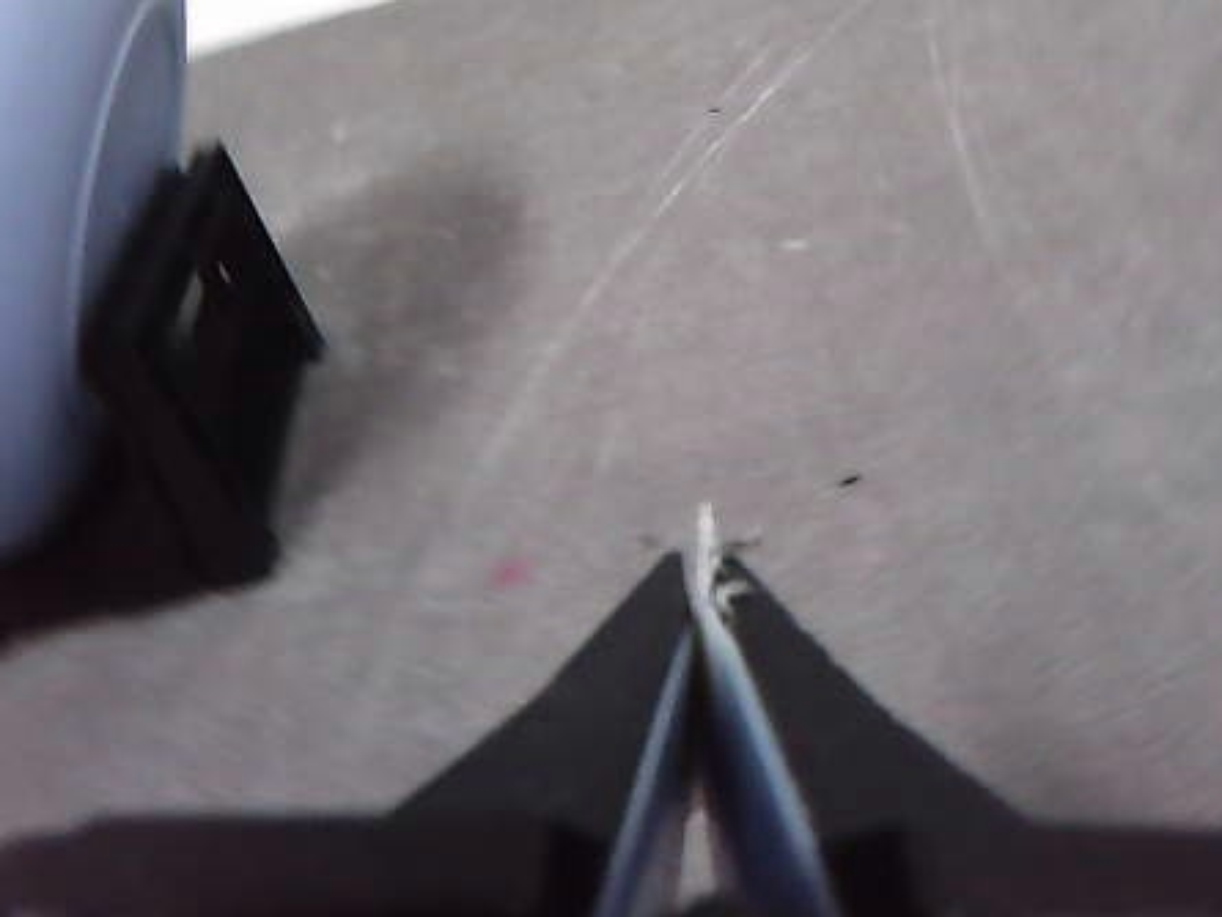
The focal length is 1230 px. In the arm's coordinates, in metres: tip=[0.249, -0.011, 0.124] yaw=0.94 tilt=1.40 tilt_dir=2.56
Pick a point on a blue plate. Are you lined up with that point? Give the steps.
Blue plate: pixel (9, 182)
Going straight down, the gripper lands: below the picture
Offset right in the picture ≈ -0.135 m
Offset up in the picture ≈ 0.128 m
Picture right, in the arm's axes = (cos(yaw), sin(yaw)) = (cos(0.94), sin(0.94)) = (0.590, 0.808)
Picture up, in the arm's axes = (-sin(yaw), cos(yaw)) = (-0.808, 0.590)
Move = offset right × picture right + offset up × picture up = -0.135 × (0.590, 0.808) + 0.128 × (-0.808, 0.590) = (-0.183, -0.034) m
Target = tip + move = (0.249, -0.011) + (-0.183, -0.034) = (0.066, -0.045) m
Length of the move = √((-0.183)² + (-0.034)²) = 0.186 m
Lined up (within 0.02 m)? 0.186 ≥ 0.02, so no
